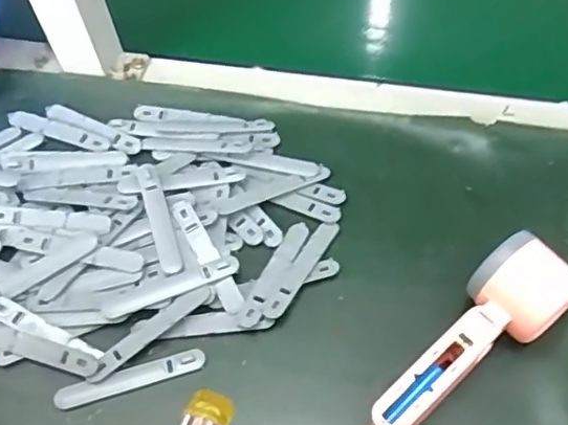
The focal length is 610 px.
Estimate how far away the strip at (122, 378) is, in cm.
40.0
